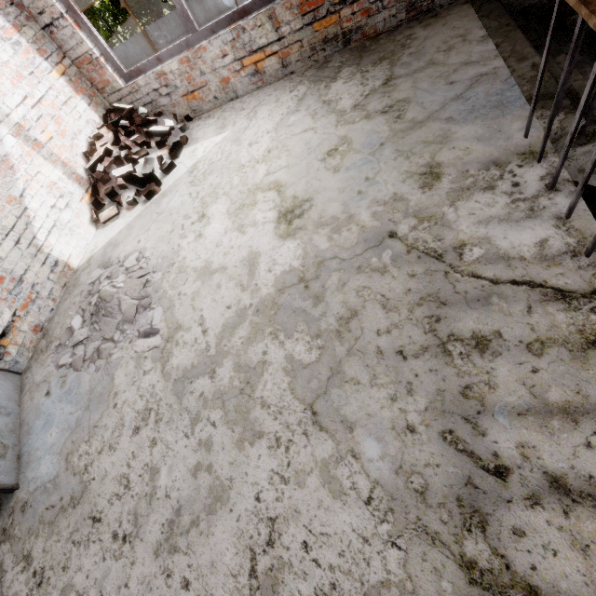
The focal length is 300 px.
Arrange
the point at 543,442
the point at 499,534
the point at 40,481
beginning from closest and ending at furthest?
1. the point at 499,534
2. the point at 543,442
3. the point at 40,481

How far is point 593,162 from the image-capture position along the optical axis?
53.7 inches

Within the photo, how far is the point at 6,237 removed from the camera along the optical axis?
3031mm

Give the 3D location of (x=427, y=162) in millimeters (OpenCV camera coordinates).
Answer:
(987, -1029, 2264)

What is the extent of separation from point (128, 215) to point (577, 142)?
14.6 feet

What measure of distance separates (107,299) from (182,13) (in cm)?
348

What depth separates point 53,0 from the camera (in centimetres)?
342

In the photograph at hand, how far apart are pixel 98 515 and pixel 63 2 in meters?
5.33

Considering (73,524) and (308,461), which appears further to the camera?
(73,524)

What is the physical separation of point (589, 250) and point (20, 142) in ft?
16.6

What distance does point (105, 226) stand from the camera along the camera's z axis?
3871 millimetres

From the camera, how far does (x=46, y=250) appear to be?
335 centimetres

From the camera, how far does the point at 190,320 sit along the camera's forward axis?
243 cm

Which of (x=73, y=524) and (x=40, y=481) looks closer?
(x=73, y=524)

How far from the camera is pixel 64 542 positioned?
190cm

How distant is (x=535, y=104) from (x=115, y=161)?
4400mm

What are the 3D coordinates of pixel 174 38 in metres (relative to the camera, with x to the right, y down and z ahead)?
(-6.54, -13.76, 15.80)

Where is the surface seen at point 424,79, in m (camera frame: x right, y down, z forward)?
(1.17, -2.03, 2.77)

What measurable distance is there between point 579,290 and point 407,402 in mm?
1016

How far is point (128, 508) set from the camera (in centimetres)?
184

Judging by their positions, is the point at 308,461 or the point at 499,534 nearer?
the point at 499,534

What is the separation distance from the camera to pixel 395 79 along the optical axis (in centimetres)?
295

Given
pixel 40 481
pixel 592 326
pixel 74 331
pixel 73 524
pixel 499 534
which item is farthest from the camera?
pixel 74 331
